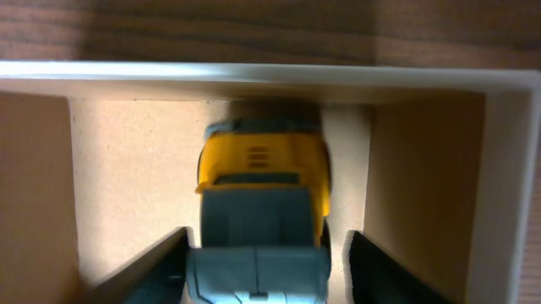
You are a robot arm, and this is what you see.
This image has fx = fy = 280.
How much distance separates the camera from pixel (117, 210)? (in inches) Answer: 6.6
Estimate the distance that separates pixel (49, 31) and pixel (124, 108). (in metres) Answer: 0.067
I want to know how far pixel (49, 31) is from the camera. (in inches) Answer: 6.4
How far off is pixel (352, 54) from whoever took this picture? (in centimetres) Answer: 15.3
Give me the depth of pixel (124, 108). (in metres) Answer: 0.159
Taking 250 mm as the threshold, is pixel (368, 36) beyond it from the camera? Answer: no
